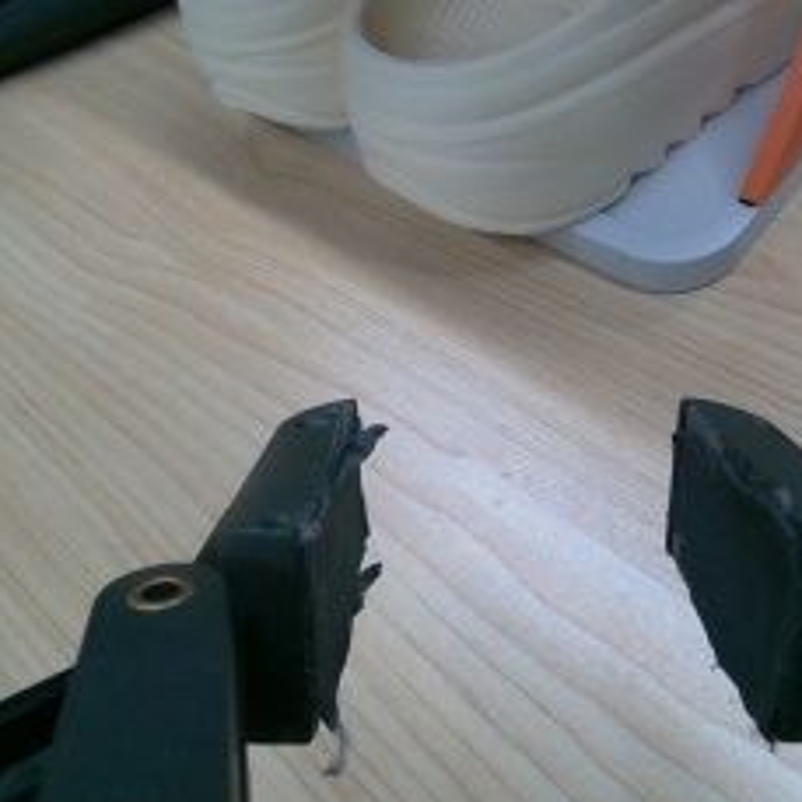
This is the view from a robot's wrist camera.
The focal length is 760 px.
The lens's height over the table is 17.5 cm.
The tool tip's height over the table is 7.6 cm.
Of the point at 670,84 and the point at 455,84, the point at 455,84 is higher.
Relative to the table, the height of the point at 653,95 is 4.0 cm.
